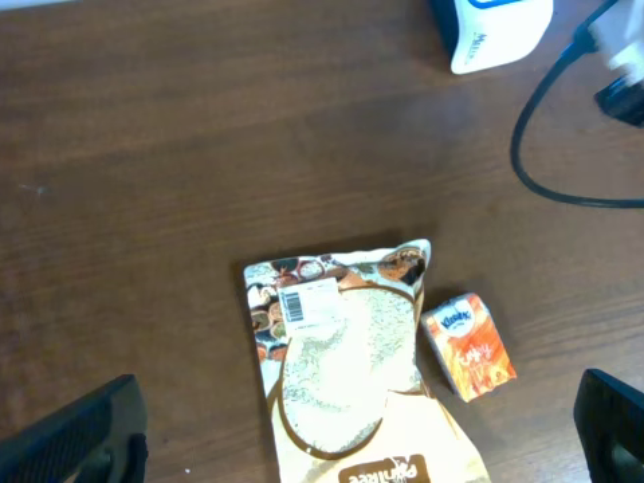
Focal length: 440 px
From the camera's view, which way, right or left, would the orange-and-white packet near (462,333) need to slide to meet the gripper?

left

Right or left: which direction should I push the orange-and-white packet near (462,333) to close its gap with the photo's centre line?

left

